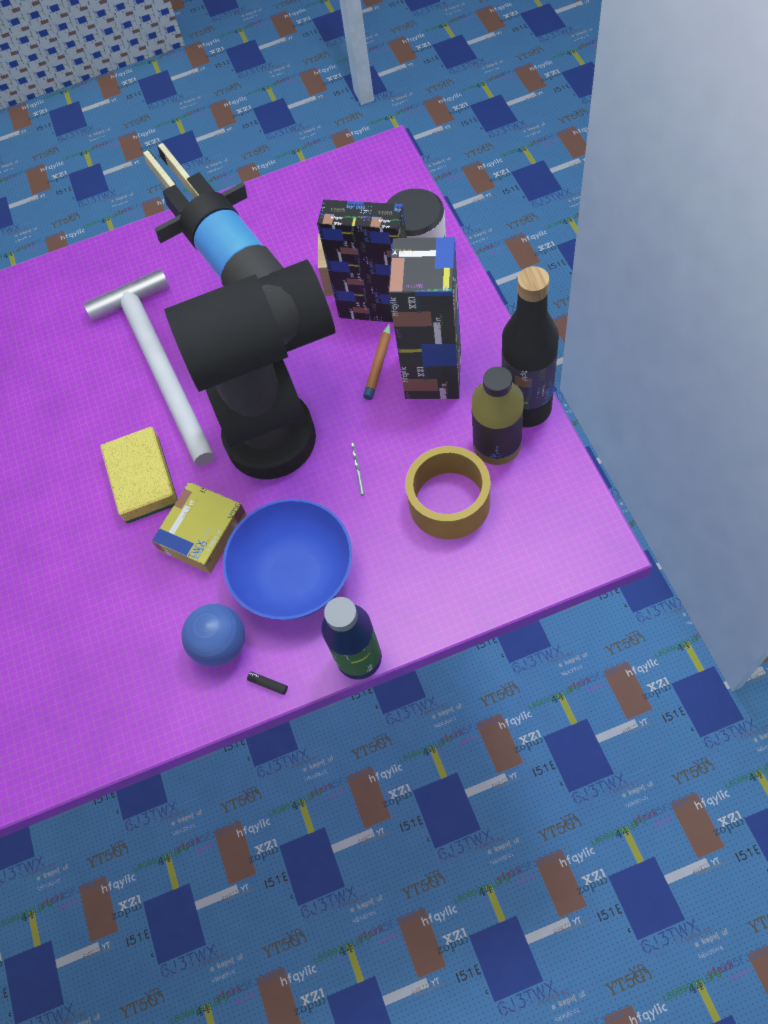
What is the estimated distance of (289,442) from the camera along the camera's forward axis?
1.113 metres

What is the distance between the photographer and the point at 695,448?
159.1 cm

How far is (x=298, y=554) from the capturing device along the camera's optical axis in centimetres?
108.4

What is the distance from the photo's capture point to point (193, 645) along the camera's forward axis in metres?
0.991

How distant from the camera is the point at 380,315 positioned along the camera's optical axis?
3.960 feet

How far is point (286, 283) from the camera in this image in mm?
979

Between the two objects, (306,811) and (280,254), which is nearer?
(280,254)

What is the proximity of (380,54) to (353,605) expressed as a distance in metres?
2.307

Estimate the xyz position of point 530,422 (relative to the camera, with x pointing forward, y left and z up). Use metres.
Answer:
(1.120, -0.171, 0.104)

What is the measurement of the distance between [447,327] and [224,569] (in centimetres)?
35.3

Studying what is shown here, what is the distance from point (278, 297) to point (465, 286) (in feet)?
1.166

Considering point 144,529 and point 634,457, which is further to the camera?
point 634,457

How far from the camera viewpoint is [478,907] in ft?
5.690

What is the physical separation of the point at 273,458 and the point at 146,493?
0.502 feet

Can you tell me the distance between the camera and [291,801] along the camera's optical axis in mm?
1851

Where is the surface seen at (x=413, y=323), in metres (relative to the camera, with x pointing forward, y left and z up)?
(1.028, -0.032, 0.202)

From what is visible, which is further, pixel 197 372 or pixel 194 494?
pixel 194 494

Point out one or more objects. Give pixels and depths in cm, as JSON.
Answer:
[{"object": "box", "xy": [360, 255], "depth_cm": 111.0}, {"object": "bottle", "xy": [532, 346], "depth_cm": 99.5}]
